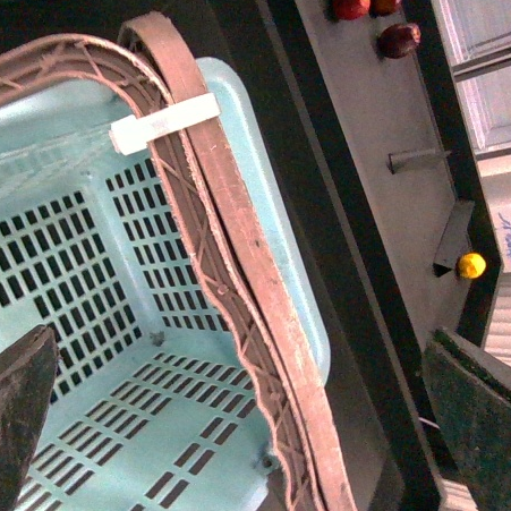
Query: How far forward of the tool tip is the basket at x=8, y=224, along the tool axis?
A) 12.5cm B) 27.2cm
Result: B)
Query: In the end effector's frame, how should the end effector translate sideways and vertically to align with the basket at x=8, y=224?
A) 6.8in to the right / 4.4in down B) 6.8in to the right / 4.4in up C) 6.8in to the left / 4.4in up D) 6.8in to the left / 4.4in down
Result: D)
